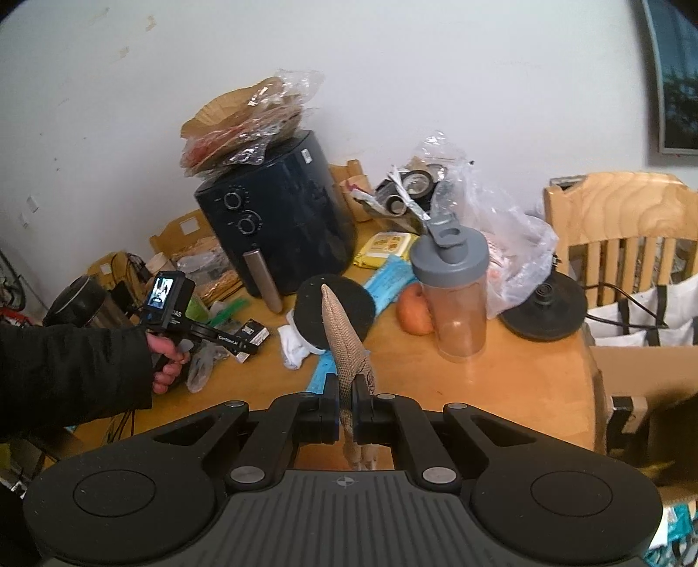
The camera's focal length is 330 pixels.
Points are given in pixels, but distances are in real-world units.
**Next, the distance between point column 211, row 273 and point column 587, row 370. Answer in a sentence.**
In the real scene, point column 211, row 273 and point column 587, row 370 are separated by 84.7 cm, point to point.

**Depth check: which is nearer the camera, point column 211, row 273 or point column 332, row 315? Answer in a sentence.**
Between point column 211, row 273 and point column 332, row 315, the one that comes first in depth is point column 332, row 315.

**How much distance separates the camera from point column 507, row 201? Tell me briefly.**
Point column 507, row 201 sits 44.4 cm from the camera.

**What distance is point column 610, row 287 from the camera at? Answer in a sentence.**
From the lens, point column 610, row 287 is about 46.3 cm away.

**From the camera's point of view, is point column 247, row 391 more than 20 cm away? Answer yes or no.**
yes

